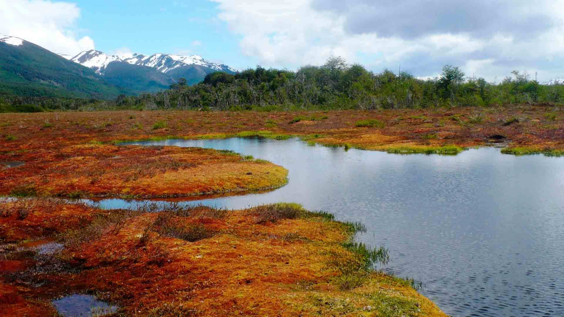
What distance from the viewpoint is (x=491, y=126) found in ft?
176

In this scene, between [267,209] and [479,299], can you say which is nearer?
[479,299]

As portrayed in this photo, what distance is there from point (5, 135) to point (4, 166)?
27.9 m

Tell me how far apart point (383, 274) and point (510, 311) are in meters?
3.32

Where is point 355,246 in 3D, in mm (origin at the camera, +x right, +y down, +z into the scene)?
(2581, 3099, 14047)

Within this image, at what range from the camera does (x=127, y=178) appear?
2469 cm

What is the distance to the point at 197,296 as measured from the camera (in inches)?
394

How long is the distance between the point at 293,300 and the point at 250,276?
1994 millimetres

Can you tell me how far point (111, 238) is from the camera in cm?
1384

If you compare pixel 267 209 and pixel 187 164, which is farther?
pixel 187 164

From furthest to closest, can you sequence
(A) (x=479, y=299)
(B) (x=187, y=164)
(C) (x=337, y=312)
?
(B) (x=187, y=164), (A) (x=479, y=299), (C) (x=337, y=312)

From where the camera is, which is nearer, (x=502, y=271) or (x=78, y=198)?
(x=502, y=271)

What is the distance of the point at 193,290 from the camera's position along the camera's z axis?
10.3 metres

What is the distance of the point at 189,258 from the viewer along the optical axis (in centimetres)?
1208

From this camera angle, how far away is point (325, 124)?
6806 cm

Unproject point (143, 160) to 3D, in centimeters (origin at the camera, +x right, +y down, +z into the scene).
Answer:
(-1093, 17, 3142)

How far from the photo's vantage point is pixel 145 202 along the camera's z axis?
20.5 m

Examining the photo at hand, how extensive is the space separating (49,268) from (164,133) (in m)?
49.7

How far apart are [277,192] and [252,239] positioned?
914 cm

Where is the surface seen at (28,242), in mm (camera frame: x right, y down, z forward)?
(-9470, 3120, 14891)

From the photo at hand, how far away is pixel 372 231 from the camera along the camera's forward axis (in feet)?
52.9

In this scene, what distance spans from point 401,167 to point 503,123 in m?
34.0

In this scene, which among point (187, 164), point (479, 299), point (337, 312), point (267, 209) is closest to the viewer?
point (337, 312)
